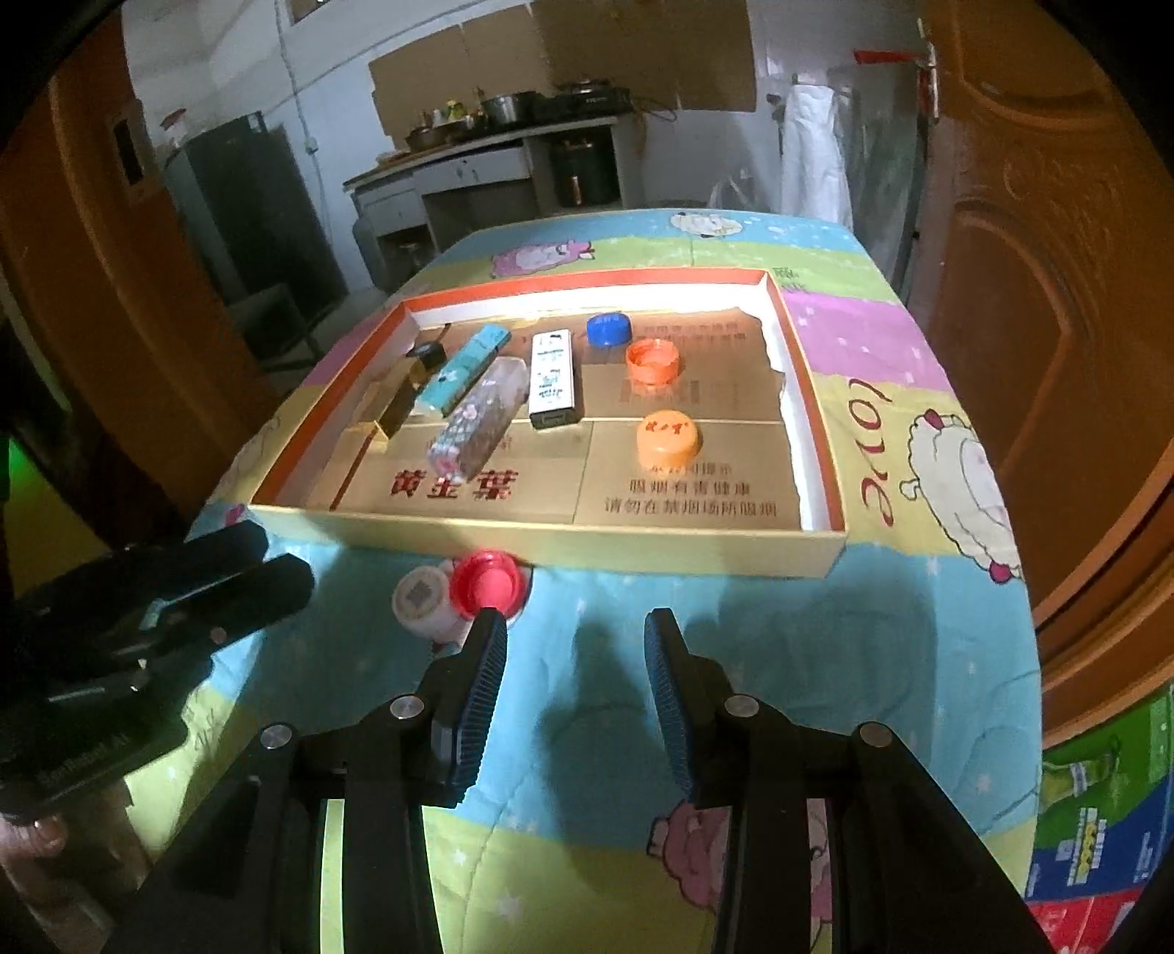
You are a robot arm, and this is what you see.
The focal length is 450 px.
If the photo were rotated 180 degrees, which side of the red cap at (486, 577) would the orange cap at (666, 439) be on, right or left?

Left.

If the red cap at (486, 577) were spun around to face directly away from the orange cap at (666, 439), which side of the picture would it be facing, left or right?

Left.

